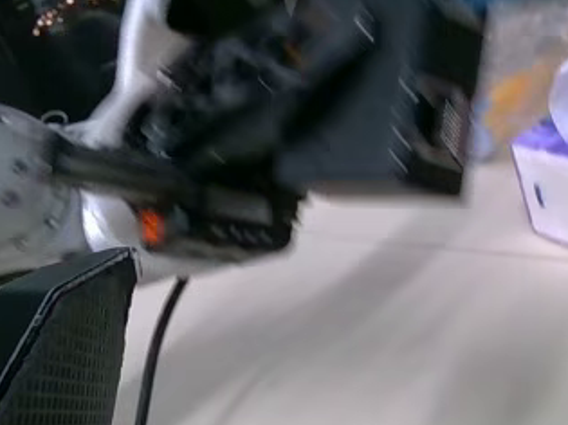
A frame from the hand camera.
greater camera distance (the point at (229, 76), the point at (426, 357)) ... the point at (426, 357)
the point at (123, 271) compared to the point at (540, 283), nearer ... the point at (123, 271)
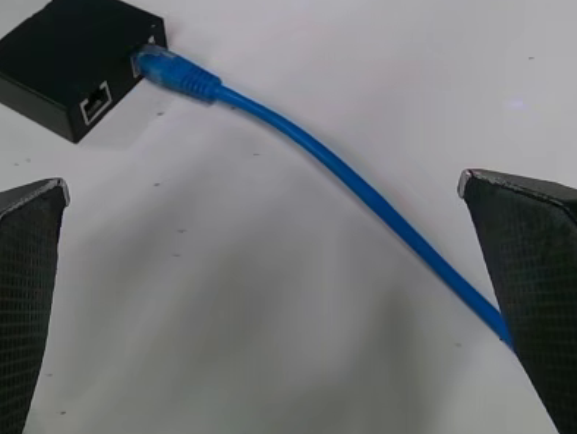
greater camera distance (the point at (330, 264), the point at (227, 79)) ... the point at (227, 79)
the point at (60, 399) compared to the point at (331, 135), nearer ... the point at (60, 399)
